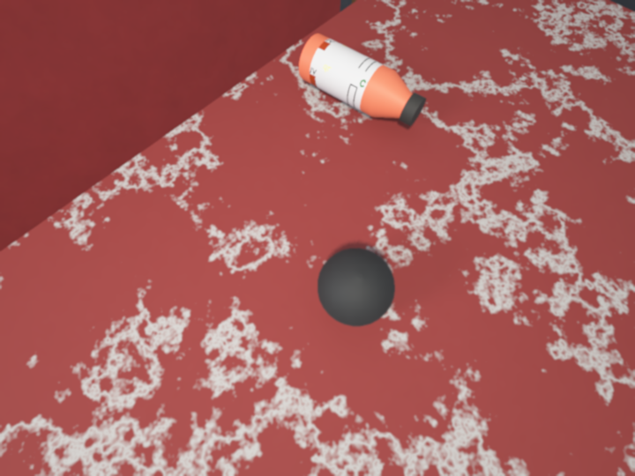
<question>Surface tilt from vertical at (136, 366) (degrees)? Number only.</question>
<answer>90</answer>
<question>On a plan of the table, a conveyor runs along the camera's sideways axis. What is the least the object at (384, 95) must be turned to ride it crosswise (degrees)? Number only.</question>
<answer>53</answer>
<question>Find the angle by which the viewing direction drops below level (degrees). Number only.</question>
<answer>68</answer>
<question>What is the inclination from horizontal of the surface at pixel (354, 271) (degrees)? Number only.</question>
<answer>11</answer>
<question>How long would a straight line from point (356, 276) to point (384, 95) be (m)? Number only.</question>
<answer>0.199</answer>
